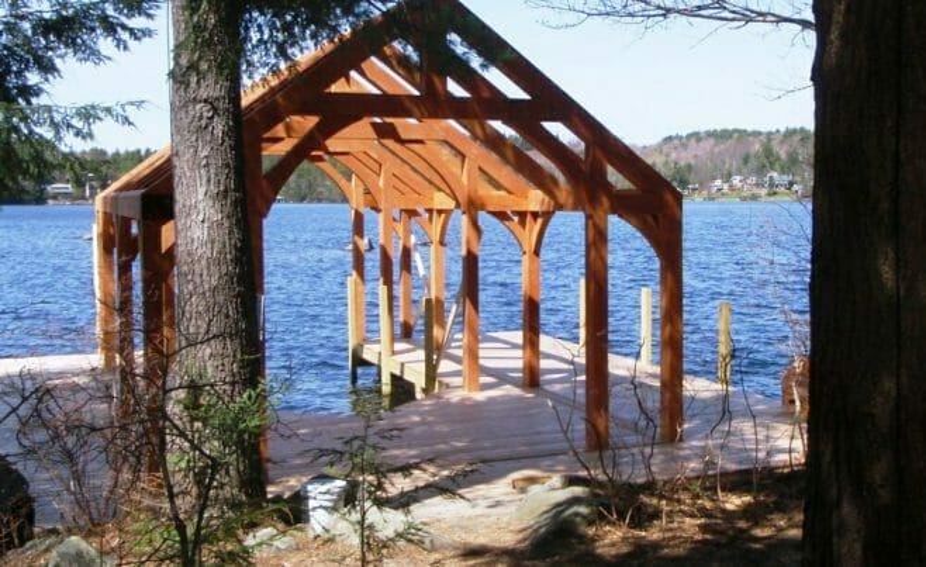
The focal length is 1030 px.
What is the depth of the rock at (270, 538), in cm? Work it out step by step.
Endpoints: (244, 542), (295, 541)
Actual size ≈ 28.5 cm
Size in pixels = √((295 - 244)² + (542 - 541)²) = 51 px
Depth = focal length × actual size / size in pixels = 1030 × 28.5 / 51 = 575.6 cm
